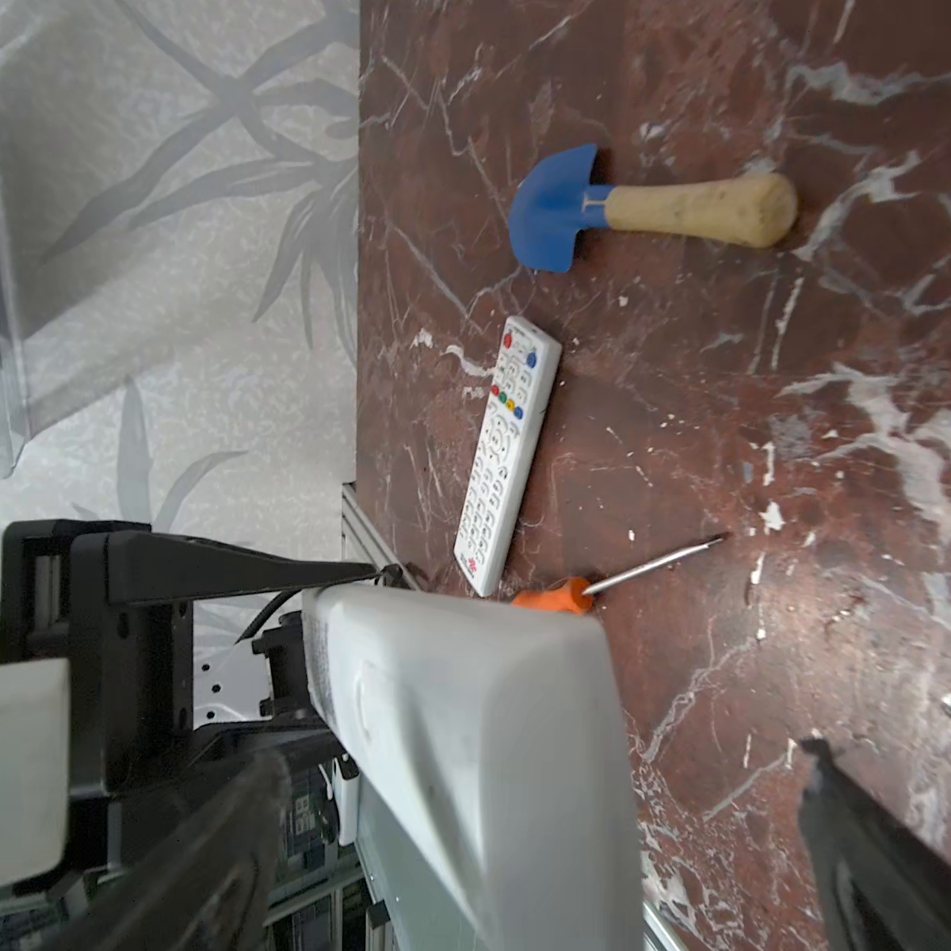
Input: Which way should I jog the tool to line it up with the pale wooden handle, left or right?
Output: right
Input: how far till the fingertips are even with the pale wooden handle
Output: 150 millimeters
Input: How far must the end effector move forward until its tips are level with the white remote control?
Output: 260 millimeters
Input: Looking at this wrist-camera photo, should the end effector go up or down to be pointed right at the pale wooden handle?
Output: up
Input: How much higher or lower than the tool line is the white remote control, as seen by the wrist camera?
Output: 7 millimeters up
